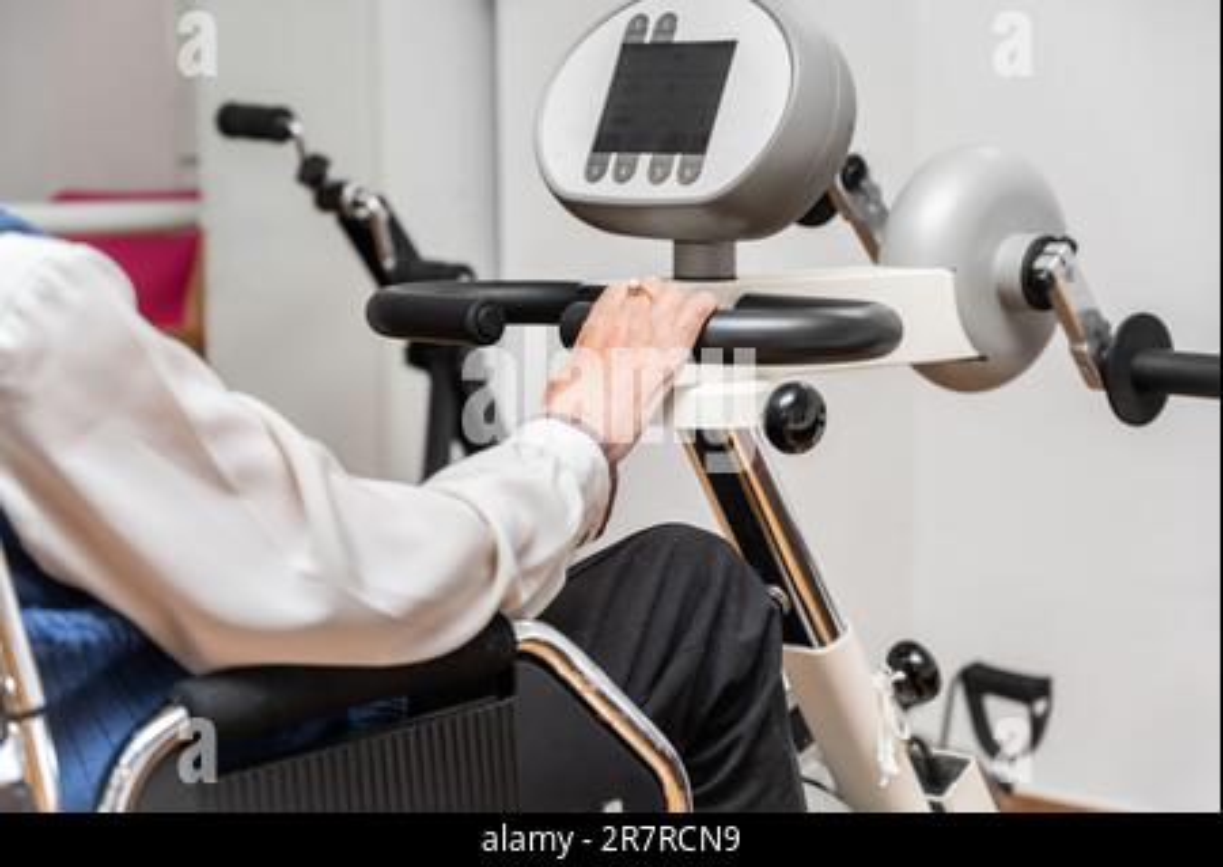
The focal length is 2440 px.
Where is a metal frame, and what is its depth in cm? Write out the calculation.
Position in the image: (528, 645)
Opposite edges: (115, 765), (637, 710)
Apparent size = sqrt((637 - 115)^2 + (765 - 710)^2) = 525 px
Actual size: about 38.8 cm
Depth = focal length * actual size / apparent size = 2440 * 38.8 / 525 = 180.3 cm
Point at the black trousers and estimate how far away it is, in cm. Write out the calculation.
Position in the image: (694, 659)
Opposite edges: (621, 544), (789, 811)
Apparent size = sqrt((789 - 621)^2 + (811 - 544)^2) = 315 px
Actual size: about 26.2 cm
Depth = focal length * actual size / apparent size = 2440 * 26.2 / 315 = 202.9 cm
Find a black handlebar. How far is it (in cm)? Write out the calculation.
Position in the image: (574, 305)
Opposite edges: (373, 305), (900, 338)
Apparent size = sqrt((900 - 373)^2 + (338 - 305)^2) = 528 px
Actual size: about 42.5 cm
Depth = focal length * actual size / apparent size = 2440 * 42.5 / 528 = 196.4 cm
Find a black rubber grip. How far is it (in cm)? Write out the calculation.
Position in the image: (341, 688)
Opposite edges: (172, 702), (515, 659)
Apparent size = sqrt((515 - 172)^2 + (702 - 659)^2) = 346 px
Actual size: about 23.7 cm
Depth = focal length * actual size / apparent size = 2440 * 23.7 / 346 = 167.1 cm
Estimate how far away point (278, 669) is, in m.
1.680
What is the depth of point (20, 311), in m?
1.595
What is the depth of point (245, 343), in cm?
245.1
